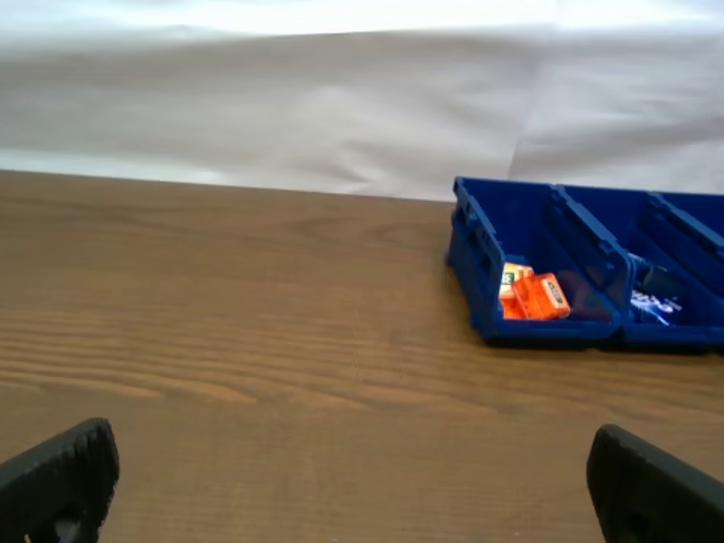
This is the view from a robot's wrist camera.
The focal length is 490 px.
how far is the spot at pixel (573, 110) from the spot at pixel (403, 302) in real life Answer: ~32.2 cm
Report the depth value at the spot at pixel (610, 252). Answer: ~37.8 cm
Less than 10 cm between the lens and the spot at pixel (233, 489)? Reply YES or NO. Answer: NO
